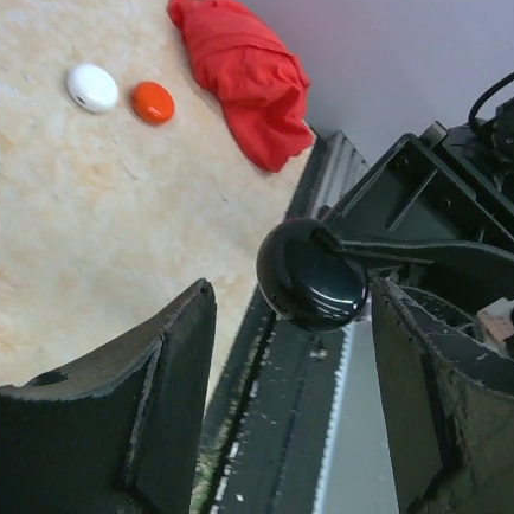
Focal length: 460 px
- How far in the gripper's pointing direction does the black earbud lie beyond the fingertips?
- 16 mm
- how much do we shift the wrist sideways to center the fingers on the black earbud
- 7 mm right
